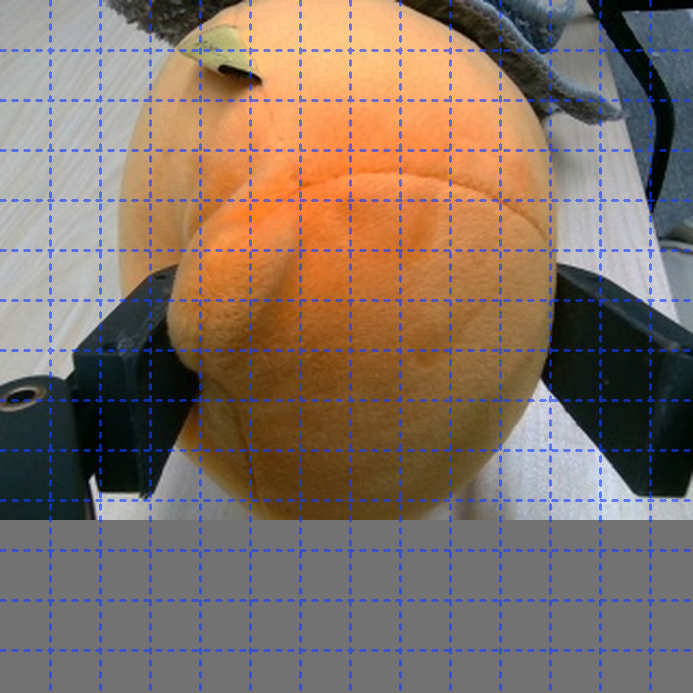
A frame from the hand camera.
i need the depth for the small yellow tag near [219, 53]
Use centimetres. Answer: 7.1
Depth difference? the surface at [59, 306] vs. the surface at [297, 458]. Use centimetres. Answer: 12.2
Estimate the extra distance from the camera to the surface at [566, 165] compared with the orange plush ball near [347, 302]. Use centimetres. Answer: 14.2
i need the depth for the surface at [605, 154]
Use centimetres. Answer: 20.8
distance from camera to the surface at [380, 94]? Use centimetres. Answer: 6.8
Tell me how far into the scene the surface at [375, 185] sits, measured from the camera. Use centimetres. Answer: 6.3
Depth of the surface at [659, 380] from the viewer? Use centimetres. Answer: 6.7
